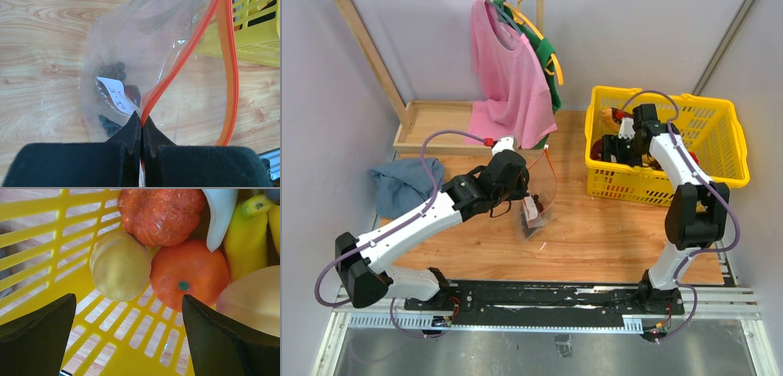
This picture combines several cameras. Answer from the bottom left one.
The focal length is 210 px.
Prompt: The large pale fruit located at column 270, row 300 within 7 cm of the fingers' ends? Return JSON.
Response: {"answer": false}

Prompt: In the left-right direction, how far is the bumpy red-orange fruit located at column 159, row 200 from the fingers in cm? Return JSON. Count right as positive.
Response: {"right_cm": 2.4}

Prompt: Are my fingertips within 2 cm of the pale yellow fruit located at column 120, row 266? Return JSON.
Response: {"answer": false}

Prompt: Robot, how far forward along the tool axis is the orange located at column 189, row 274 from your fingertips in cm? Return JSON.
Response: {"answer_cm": 3.7}

